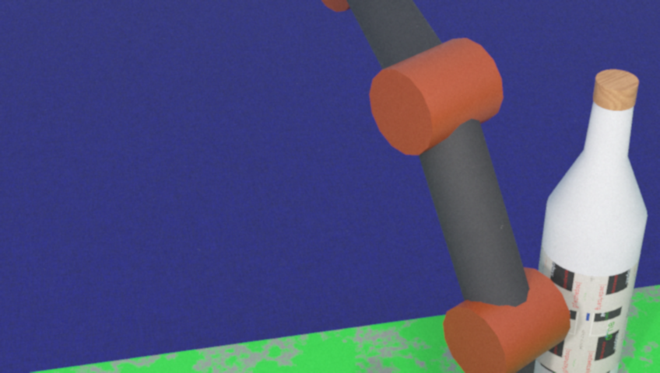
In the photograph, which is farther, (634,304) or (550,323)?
(634,304)

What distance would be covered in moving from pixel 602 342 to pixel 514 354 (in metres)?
0.122

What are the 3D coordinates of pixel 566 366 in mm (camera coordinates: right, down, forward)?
(193, 147, 935)

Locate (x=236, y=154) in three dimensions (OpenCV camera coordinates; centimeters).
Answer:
(-20.6, -7.1, 252.4)

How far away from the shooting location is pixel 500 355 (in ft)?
2.712

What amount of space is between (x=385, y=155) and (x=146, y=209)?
535 millimetres

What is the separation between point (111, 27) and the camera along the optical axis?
9.899ft

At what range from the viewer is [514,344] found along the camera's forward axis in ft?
2.715

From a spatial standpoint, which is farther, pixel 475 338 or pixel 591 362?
pixel 591 362

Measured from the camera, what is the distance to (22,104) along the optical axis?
270.3 cm

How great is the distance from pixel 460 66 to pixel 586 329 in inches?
9.84

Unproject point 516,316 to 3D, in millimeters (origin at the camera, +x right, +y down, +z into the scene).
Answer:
(136, 95, 834)

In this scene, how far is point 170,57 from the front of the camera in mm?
2885

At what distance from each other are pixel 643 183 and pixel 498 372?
5.517 feet

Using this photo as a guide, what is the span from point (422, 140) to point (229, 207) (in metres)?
1.588

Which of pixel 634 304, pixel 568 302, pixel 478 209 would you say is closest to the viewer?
pixel 478 209

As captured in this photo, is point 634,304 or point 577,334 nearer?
point 577,334

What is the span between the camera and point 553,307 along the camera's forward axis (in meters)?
0.851

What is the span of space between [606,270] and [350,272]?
4.370ft

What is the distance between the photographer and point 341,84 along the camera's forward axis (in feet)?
9.082

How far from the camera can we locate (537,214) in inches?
92.01

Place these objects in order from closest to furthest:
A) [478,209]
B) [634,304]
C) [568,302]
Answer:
[478,209], [568,302], [634,304]

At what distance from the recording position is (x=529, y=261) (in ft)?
7.260
